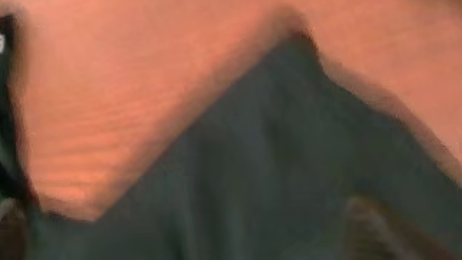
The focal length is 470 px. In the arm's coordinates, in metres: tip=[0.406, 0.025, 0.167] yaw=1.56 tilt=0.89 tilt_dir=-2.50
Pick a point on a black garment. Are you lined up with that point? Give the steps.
Black garment: pixel (218, 247)
Where the gripper would land if it went straight down: (389, 201)
Offset right in the picture ≈ -0.101 m
Offset up in the picture ≈ -0.031 m
Picture right, in the arm's axes = (cos(yaw), sin(yaw)) = (cos(1.56), sin(1.56)) = (0.011, 1.000)
Picture up, in the arm's axes = (-sin(yaw), cos(yaw)) = (-1.000, 0.011)
Move = offset right × picture right + offset up × picture up = -0.101 × (0.011, 1.000) + (-0.031) × (-1.000, 0.011) = (0.030, -0.101) m
Target = tip + move = (0.406, 0.025) + (0.030, -0.101) = (0.436, -0.076) m
Length of the move = √(0.030² + (-0.101)²) = 0.105 m
Lined up (within 0.02 m)? 0.105 ≥ 0.02, so no
